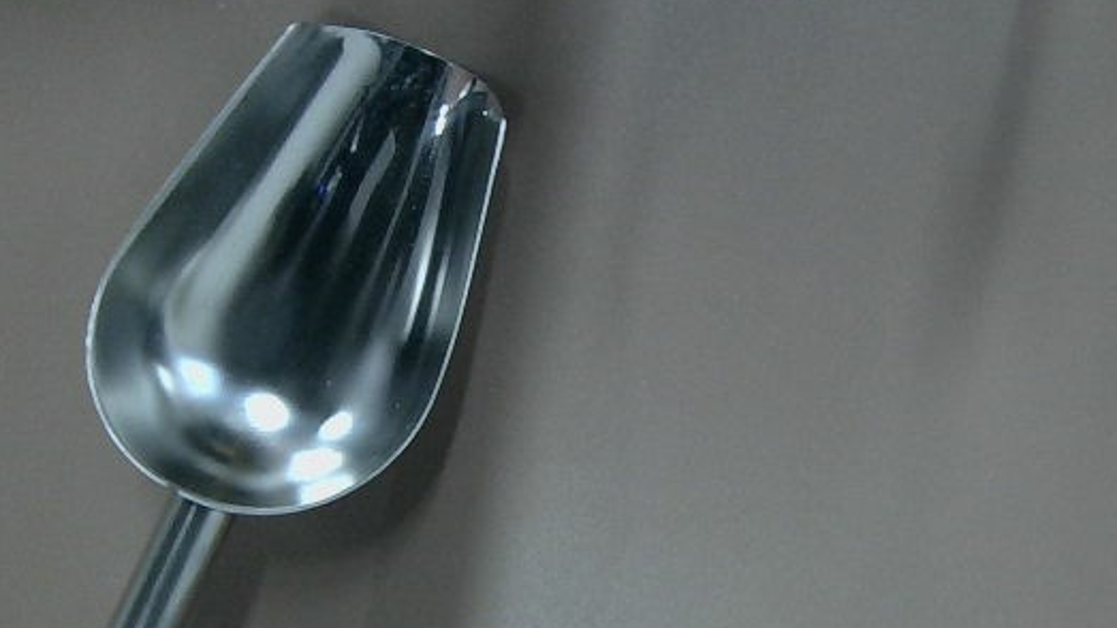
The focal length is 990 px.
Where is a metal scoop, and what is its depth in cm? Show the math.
Position in the image: (280, 304)
Opposite edges: (90, 327), (334, 496)
Size in pixels = √((334 − 90)² + (496 − 327)²) = 297 px
True size ≈ 7.9 cm
Depth = focal length × true size / size in pixels = 990 × 7.9 / 297 = 26.3 cm
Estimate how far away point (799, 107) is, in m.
0.308
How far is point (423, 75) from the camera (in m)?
0.297
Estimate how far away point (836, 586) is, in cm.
31.9
